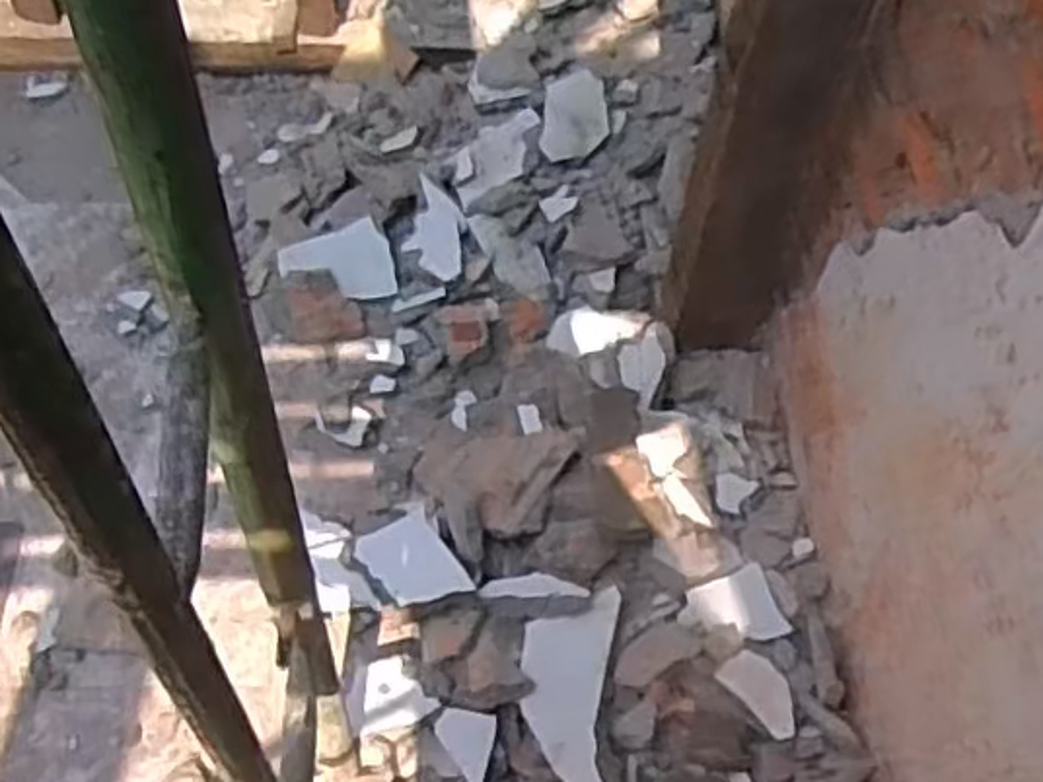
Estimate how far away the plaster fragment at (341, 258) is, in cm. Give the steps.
Edge pixels: (276, 258), (393, 259)
Physical span ≈ 17.7 cm
Span in pixels = sqrt((393 - 276)^2 + (259 - 258)^2) = 117 px
Focal length ≈ 1130 px
Distance = focal length * physical span / span in pixels = 1130 * 17.7 / 117 = 170.9 cm
